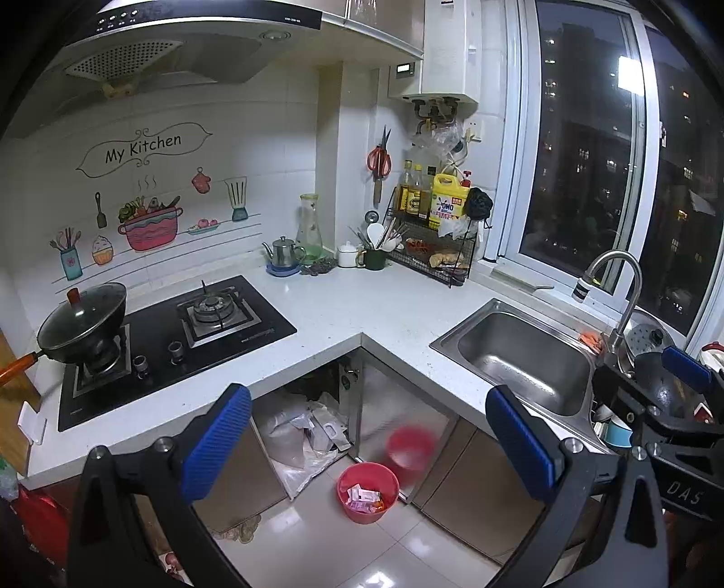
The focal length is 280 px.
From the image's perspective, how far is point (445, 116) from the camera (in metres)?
0.777

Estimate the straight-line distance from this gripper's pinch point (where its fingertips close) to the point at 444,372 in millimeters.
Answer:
500

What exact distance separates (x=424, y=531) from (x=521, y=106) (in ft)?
5.354

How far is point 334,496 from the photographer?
0.971 metres

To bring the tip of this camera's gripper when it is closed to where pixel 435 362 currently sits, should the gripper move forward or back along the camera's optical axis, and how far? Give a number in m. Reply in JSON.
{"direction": "forward", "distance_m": 0.481}

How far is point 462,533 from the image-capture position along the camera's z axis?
739 mm

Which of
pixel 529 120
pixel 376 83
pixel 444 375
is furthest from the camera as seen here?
pixel 376 83

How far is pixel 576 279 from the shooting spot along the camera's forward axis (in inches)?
30.87

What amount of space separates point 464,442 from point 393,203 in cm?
89.6

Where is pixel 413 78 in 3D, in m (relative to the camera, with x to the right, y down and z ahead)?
(0.167, -0.785, 0.714)

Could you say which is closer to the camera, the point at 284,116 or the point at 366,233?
the point at 284,116

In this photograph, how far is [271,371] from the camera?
0.555m

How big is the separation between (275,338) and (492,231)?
2.721 ft

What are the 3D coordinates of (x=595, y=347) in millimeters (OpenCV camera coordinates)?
(701, 129, 626)

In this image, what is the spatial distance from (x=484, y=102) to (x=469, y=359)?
34.13 inches

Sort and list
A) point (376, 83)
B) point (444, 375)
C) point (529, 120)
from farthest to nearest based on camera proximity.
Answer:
point (376, 83) > point (529, 120) > point (444, 375)

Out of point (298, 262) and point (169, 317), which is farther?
point (298, 262)

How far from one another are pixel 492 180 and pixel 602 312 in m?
0.609

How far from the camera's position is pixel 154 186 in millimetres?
610

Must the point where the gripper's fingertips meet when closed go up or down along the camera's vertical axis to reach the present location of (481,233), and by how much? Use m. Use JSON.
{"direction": "up", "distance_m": 0.276}

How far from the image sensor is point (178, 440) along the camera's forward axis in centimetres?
6.5

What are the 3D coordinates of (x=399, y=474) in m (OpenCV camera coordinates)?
(0.126, 0.625, 0.884)

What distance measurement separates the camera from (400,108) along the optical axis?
34.45 inches

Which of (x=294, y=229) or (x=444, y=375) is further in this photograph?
(x=294, y=229)

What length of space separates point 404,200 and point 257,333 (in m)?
0.744

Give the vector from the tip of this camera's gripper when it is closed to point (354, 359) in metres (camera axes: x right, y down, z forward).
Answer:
(-0.031, 0.122, 0.669)

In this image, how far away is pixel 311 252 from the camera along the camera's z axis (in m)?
1.016
